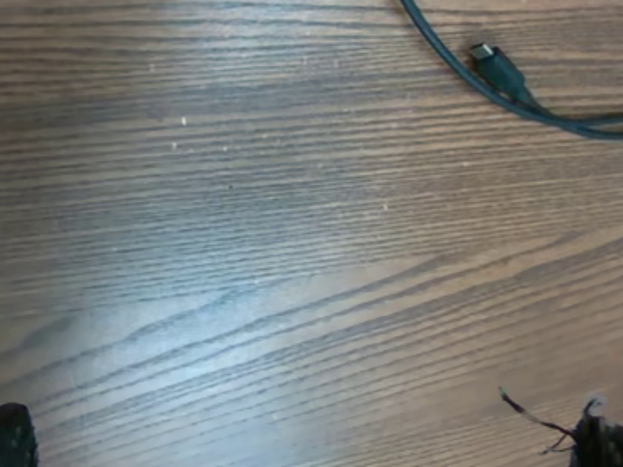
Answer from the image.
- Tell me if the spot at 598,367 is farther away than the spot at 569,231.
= Yes
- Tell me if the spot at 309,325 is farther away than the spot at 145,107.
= Yes
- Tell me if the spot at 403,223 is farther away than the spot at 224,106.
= Yes
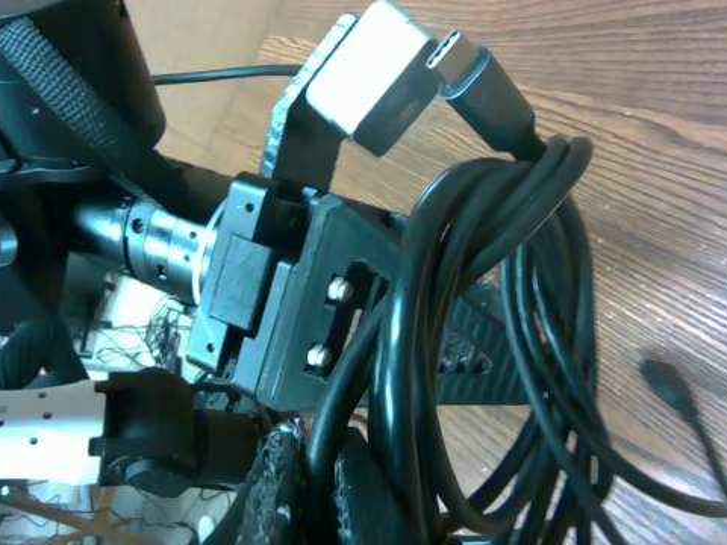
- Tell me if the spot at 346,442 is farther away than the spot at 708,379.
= No
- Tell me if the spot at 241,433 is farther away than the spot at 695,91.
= Yes
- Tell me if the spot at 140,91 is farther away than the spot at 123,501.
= No
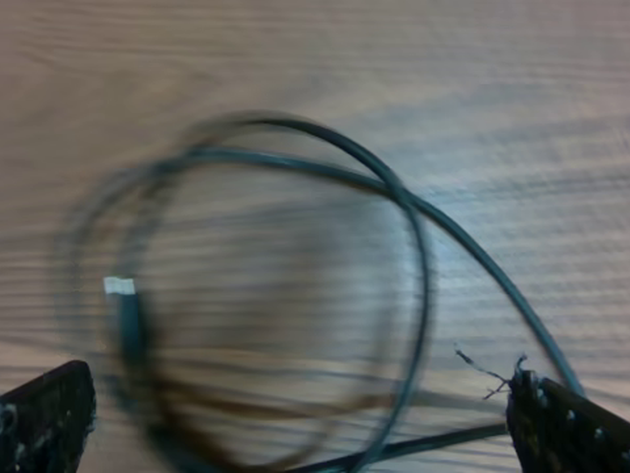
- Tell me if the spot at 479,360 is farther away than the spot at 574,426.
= Yes
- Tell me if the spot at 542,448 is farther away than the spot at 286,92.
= No
